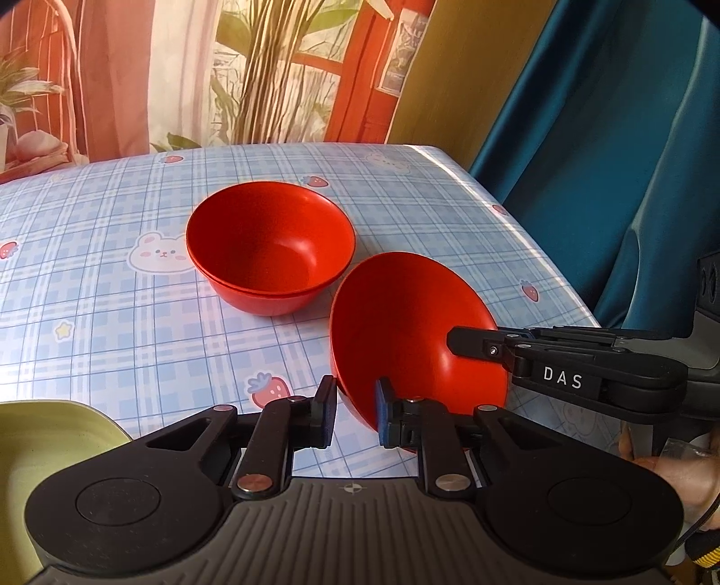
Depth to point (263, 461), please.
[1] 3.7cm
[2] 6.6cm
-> [2]
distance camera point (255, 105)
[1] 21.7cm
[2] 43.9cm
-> [2]
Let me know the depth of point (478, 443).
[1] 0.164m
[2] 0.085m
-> [2]
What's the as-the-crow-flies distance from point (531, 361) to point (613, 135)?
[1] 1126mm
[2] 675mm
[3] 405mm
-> [3]
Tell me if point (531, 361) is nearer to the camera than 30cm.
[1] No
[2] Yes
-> [2]
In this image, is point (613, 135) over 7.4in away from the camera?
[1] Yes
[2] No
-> [1]
